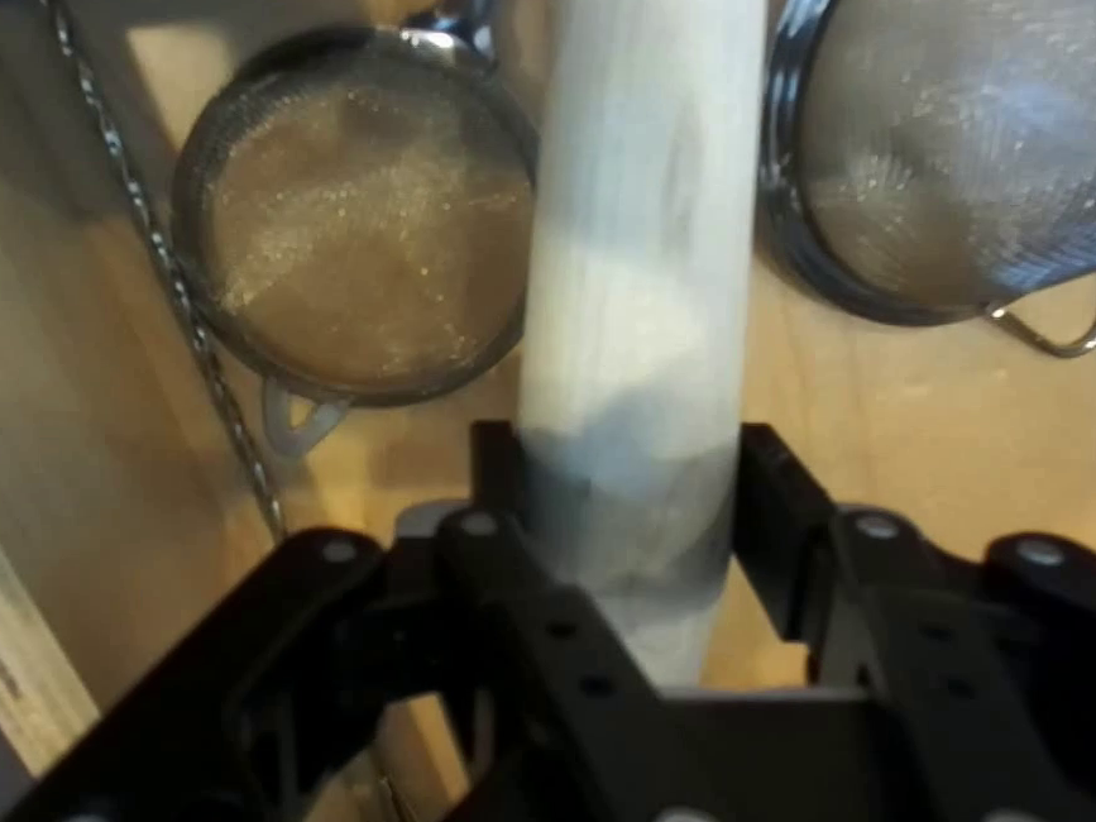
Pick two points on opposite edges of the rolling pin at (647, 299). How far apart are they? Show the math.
Real size ≈ 3.5 cm
Edge pixels: (529, 291), (747, 306)
Apparent size = √((747 - 529)² + (306 - 291)²) = 219 px
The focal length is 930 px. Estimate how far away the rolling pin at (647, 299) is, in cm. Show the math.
Depth = focal length × real size / apparent size = 930 × 3.5 / 219 = 14.9 cm
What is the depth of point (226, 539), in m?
0.20
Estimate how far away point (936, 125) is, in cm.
17.6
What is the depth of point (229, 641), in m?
0.10
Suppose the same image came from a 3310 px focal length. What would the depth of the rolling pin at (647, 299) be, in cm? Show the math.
Depth = focal length × real size / apparent size = 3310 × 3.5 / 219 = 52.9 cm
